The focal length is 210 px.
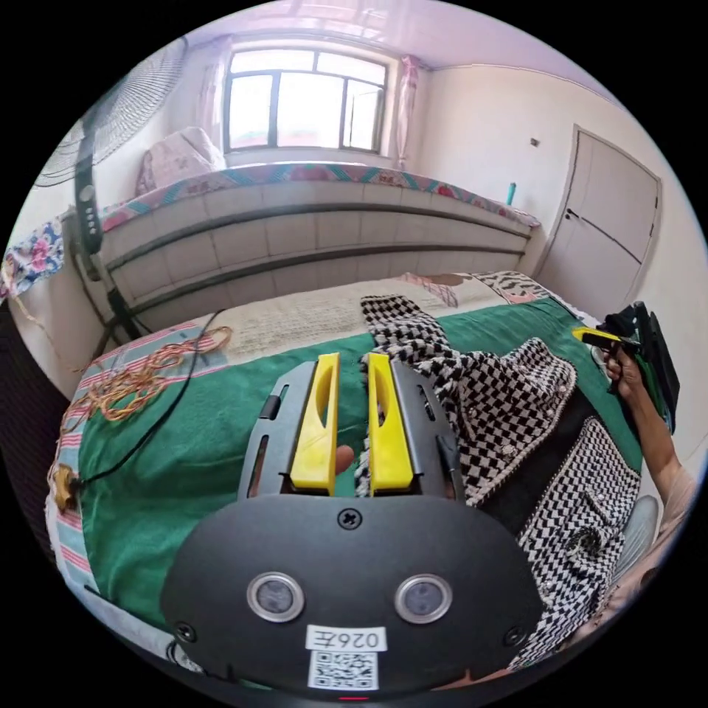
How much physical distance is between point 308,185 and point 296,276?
47.4 cm

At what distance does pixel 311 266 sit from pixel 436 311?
2.501ft

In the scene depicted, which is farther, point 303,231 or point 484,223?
point 484,223

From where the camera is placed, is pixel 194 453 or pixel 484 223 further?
pixel 484 223

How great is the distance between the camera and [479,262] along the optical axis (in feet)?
5.44

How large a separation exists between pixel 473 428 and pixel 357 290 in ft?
1.60

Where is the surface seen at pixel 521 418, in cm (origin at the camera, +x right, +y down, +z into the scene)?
(29.7, 10.7, 29.4)

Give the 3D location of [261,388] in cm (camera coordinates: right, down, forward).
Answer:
(-16.2, 5.0, 33.1)

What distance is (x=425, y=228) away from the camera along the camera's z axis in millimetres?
1165

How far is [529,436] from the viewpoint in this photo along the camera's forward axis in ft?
0.91

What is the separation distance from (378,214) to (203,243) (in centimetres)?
90.8

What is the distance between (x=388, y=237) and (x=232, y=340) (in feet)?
3.54

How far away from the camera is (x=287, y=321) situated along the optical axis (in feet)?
1.59

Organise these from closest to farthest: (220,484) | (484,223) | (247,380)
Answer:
(220,484)
(247,380)
(484,223)

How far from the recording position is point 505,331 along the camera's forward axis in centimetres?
50.4

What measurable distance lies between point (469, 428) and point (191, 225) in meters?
1.18

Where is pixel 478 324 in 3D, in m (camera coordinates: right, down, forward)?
(0.334, -0.094, 0.508)

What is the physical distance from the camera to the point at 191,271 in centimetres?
75.0

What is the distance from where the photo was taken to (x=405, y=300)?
537mm

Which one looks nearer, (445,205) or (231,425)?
(231,425)

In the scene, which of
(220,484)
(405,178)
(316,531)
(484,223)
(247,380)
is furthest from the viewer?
(484,223)

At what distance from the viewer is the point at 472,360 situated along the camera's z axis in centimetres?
29.2

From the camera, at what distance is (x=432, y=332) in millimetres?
394
